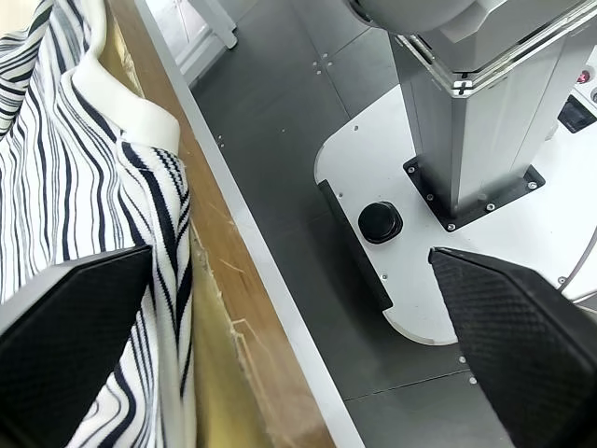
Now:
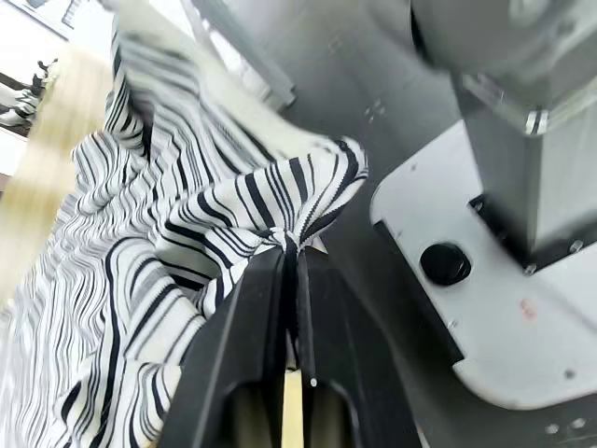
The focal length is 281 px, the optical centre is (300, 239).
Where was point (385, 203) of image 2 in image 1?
[329, 163]
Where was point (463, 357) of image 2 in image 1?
[391, 305]
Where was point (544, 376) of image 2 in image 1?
hidden
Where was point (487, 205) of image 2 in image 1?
[419, 168]
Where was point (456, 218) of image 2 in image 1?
[392, 180]
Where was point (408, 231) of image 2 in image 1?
[348, 191]
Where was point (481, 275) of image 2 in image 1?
[410, 233]
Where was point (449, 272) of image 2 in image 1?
[382, 229]
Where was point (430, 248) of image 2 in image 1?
[367, 208]
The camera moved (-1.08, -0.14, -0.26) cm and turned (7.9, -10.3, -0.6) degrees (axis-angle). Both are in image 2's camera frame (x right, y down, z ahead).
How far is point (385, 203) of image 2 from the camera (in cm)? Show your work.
Match in image 1: (329, 163)
Lens distortion: small
Corrected for the turn = (329, 163) rotated by (-7.9, 10.3, 0.6) degrees = (381, 202)
Parallax in x = 381 - 385 = -4 px, too small to triangulate
Estimated depth ~ 66.4 cm
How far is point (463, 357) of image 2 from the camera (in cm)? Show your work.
Match in image 1: (391, 305)
Lens distortion: small
Corrected for the turn = (391, 305) rotated by (-7.9, 10.3, 0.6) degrees = (456, 356)
Parallax in x = 456 - 463 = -7 px, too small to triangulate
Estimated depth ~ 49.3 cm
